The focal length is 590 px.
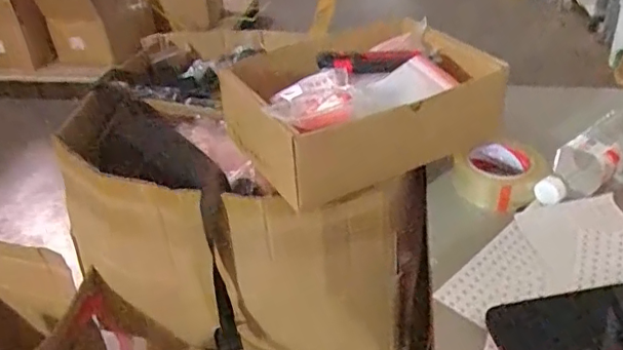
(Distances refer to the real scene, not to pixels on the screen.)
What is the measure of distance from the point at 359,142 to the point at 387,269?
226mm

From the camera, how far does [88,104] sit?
1.010m

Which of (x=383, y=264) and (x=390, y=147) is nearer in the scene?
(x=390, y=147)

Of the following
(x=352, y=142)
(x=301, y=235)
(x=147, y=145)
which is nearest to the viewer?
(x=352, y=142)

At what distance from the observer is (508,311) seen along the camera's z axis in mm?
596

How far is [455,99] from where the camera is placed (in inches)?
27.02

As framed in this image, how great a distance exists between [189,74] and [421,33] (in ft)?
1.352

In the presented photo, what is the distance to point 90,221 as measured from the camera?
32.84 inches

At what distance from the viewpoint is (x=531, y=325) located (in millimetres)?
581

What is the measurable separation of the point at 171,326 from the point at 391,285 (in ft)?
1.322

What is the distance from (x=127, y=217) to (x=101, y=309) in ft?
0.865

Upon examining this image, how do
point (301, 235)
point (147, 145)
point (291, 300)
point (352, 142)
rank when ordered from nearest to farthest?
point (352, 142)
point (301, 235)
point (291, 300)
point (147, 145)

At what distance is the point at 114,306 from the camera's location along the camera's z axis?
0.980 meters

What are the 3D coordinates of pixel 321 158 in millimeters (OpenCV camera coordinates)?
(11, -18, 660)

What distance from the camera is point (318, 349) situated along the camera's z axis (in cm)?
90.1

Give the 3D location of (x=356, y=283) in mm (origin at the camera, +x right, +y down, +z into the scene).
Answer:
(63, 152, 824)

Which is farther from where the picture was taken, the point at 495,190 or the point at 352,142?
the point at 495,190

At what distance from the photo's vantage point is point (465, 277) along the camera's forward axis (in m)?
0.649

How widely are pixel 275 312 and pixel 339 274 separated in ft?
0.405

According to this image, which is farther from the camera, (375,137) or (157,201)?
(157,201)

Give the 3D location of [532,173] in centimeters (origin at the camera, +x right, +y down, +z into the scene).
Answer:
(27.5, -0.1, 74.4)

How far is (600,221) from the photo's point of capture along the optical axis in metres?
0.704

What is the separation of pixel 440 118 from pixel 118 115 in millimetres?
570
